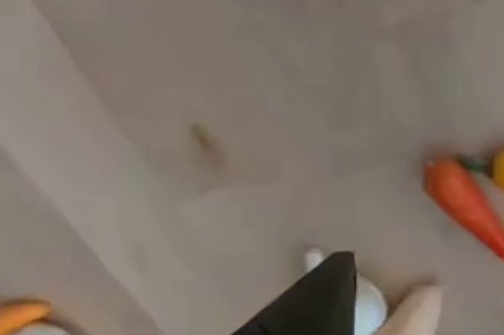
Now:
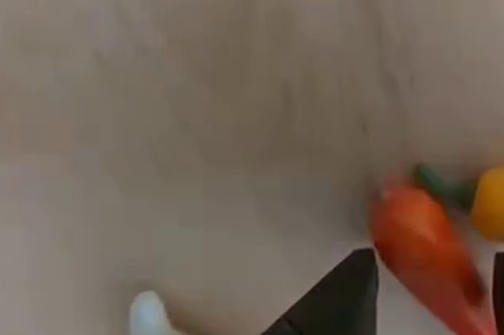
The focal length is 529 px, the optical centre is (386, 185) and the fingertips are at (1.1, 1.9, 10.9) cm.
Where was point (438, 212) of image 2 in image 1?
[473, 178]
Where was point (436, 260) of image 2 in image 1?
[470, 202]
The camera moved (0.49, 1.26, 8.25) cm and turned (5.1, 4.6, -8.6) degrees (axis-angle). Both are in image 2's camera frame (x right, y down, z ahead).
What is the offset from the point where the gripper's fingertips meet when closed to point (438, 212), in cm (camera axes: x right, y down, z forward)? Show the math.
Match in image 1: (473, 178)
Lens distortion: small
Corrected for the turn = (473, 178) rotated by (-5.1, -4.6, 8.6) degrees = (427, 235)
Disparity in y = 235 - 212 = 23 px
Pixels from centre = 235 - 185 = 50 px
Depth = (focal length × move down - pixels from centre × move ahead) / disparity = (529 × 1.26 - 50 × 8.25) / 23 = (666.54 - 412.5) / 23 = 254.04 / 23 = 11.0 cm
Right of the camera = (x - centre x) × depth / focal length = (438 - 386) × 11.0 / 529 = 1.1 cm
Down from the camera = (y - centre y) × depth / focal length = (212 - 185) × 11.0 / 529 = 0.6 cm
From the fingertips = (right, down, depth) - fingertips = (1.1, 0.6, 11.0) - (1.1, 1.9, 10.9) = (0.0, -1.3, 0.1) cm
Between the fingers? maybe
